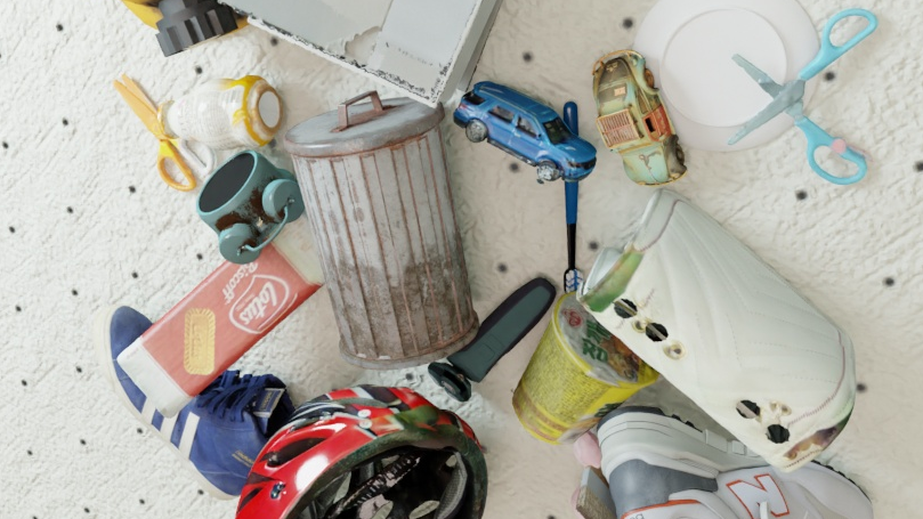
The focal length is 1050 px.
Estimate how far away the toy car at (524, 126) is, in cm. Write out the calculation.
Edges: (463, 96), (591, 171)
Actual size: about 11.7 cm
Apparent size = sqrt((591 - 463)^2 + (171 - 96)^2) = 148 px
Distance from the camera = focal length * actual size / apparent size = 1050 * 11.7 / 148 = 83.0 cm
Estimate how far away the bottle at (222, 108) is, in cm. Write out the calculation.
Edges: (162, 119), (283, 108)
Actual size: about 10.7 cm
Apparent size = sqrt((283 - 162)^2 + (119 - 108)^2) = 121 px
Distance from the camera = focal length * actual size / apparent size = 1050 * 10.7 / 121 = 92.9 cm
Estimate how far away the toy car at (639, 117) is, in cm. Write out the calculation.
Edges: (607, 54), (659, 185)
Actual size: about 10.8 cm
Apparent size = sqrt((659 - 607)^2 + (185 - 54)^2) = 141 px
Distance from the camera = focal length * actual size / apparent size = 1050 * 10.8 / 141 = 80.4 cm
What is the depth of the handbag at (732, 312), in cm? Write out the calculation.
Edges: (604, 248), (834, 441)
Actual size: about 22.6 cm
Apparent size = sqrt((834 - 604)^2 + (441 - 248)^2) = 300 px
Distance from the camera = focal length * actual size / apparent size = 1050 * 22.6 / 300 = 79.1 cm
